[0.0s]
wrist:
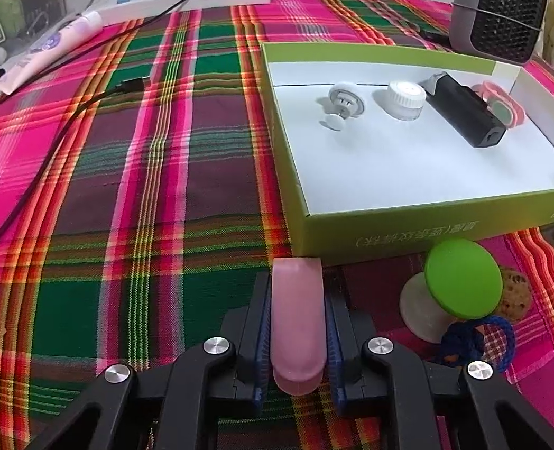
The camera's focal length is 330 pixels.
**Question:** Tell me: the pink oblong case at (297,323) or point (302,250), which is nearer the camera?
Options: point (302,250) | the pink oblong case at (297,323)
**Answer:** the pink oblong case at (297,323)

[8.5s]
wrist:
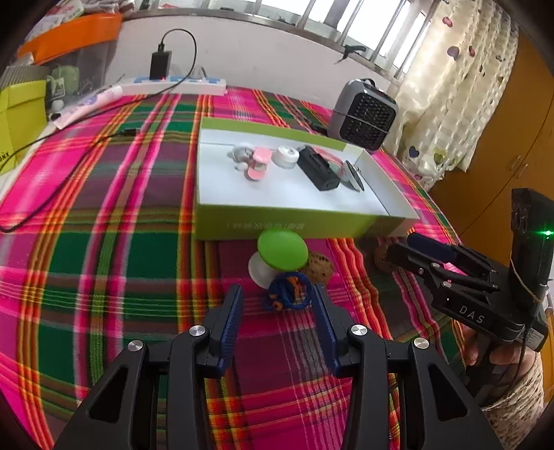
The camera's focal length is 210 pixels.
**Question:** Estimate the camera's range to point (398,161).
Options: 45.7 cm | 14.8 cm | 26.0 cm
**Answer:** 45.7 cm

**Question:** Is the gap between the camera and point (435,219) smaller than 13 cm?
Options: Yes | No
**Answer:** No

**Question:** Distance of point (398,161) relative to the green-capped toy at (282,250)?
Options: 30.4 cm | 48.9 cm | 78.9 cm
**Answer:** 48.9 cm

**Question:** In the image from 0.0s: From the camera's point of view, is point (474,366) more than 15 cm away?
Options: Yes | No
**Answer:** No

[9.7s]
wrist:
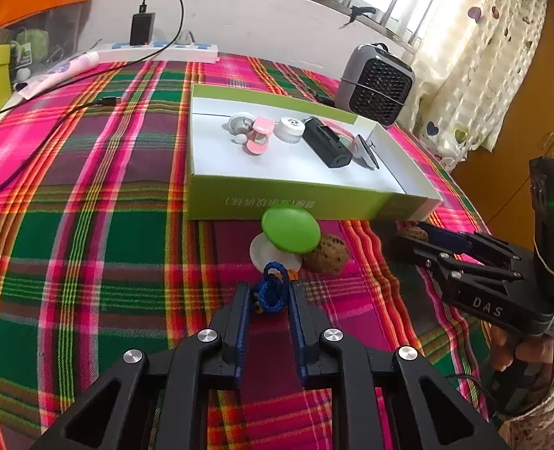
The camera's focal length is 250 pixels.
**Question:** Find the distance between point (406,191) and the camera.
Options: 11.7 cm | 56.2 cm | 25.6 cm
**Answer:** 25.6 cm

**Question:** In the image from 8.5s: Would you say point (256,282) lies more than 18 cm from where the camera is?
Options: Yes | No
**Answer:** No

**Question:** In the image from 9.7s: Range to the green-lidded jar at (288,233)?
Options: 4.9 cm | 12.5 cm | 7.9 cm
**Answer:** 12.5 cm

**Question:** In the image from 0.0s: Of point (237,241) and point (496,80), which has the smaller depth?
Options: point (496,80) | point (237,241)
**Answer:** point (237,241)

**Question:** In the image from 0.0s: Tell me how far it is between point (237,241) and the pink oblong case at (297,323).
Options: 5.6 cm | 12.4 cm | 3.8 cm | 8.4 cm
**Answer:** 5.6 cm

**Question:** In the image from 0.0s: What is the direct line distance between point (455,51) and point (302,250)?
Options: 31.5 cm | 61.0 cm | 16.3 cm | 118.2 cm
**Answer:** 31.5 cm

